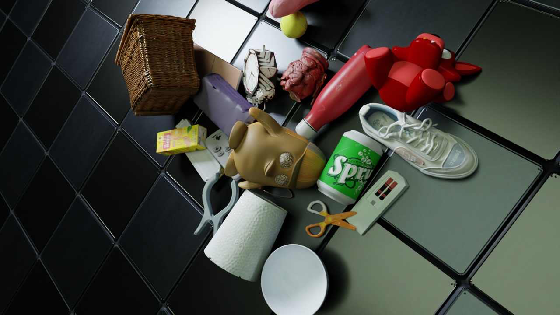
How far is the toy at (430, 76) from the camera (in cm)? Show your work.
Opposite edges: (380, 98), (480, 67)
Actual size parallel to the image plane ≈ 19.6 cm
Size in the image = √((480 - 380)² + (98 - 67)²) = 105 px
Focal length ≈ 400 px
Depth = focal length · actual size / size in the image = 400 · 19.6 / 105 = 74.7 cm
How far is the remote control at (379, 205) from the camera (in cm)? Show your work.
Opposite edges: (400, 175), (352, 225)
Actual size parallel to the image plane ≈ 14.0 cm
Size in the image = √((400 - 352)² + (225 - 175)²) = 69 px
Depth = focal length · actual size / size in the image = 400 · 14.0 / 69 = 81.2 cm
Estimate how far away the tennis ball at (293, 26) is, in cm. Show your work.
Opposite edges: (296, 11), (296, 38)
Actual size parallel to the image plane ≈ 6.5 cm
Size in the image = 38 - 11 = 27 px
Depth = focal length · actual size / size in the image = 400 · 6.5 / 27 = 96.3 cm
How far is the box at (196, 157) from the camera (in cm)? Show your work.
Opposite edges: (181, 120), (220, 176)
Actual size parallel to the image plane ≈ 17.9 cm
Size in the image = √((220 - 181)² + (176 - 120)²) = 68 px
Depth = focal length · actual size / size in the image = 400 · 17.9 / 68 = 105.3 cm
